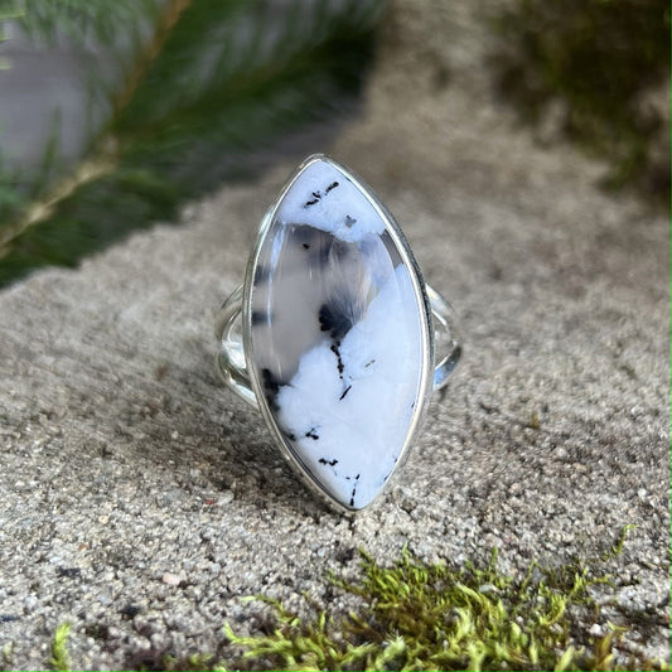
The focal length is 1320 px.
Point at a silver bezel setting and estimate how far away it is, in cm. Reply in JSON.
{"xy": [422, 318], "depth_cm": 11.6}
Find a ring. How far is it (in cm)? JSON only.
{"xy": [337, 336], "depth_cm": 11.3}
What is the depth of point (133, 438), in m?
0.121
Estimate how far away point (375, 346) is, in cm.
11.4
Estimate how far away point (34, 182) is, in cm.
14.9
